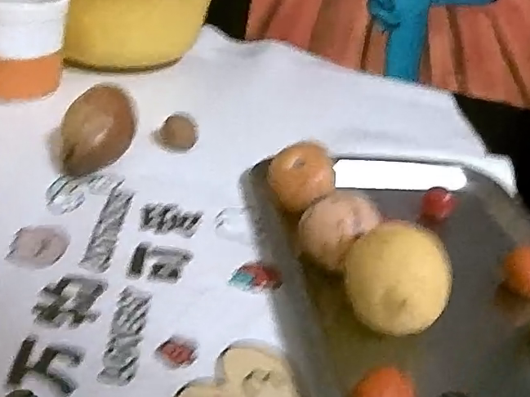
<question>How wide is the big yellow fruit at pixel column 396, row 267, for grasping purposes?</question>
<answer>approximately 55 mm</answer>
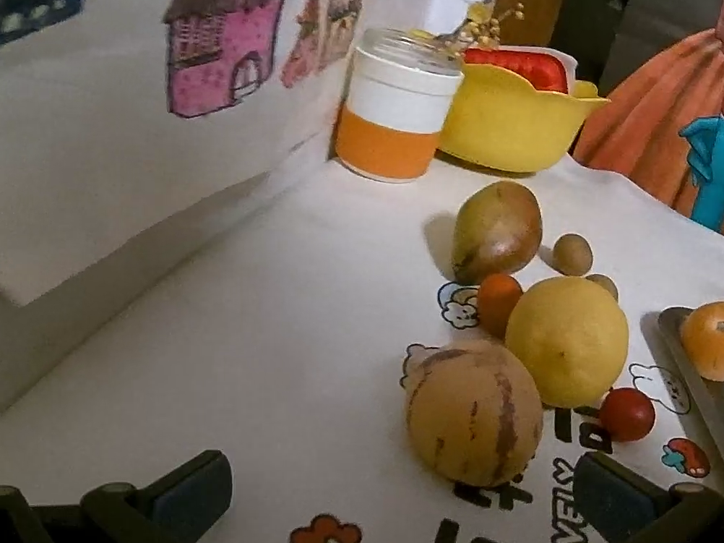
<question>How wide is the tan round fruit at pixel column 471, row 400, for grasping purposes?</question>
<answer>approximately 46 mm</answer>
